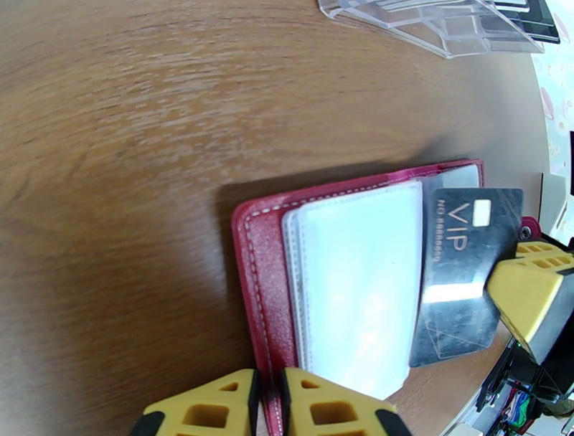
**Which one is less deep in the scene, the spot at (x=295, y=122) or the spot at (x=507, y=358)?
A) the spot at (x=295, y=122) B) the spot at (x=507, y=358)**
A) the spot at (x=295, y=122)

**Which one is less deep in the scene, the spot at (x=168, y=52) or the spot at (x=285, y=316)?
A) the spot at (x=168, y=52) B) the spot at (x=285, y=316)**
A) the spot at (x=168, y=52)

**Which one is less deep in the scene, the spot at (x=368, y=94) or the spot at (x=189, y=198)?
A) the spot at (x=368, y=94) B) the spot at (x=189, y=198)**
B) the spot at (x=189, y=198)

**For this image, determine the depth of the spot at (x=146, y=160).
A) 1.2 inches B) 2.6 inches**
B) 2.6 inches

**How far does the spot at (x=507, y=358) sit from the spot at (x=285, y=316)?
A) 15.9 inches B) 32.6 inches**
A) 15.9 inches

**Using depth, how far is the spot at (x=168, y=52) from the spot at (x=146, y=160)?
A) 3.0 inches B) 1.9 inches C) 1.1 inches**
C) 1.1 inches

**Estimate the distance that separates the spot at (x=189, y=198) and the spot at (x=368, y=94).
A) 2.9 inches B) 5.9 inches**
A) 2.9 inches

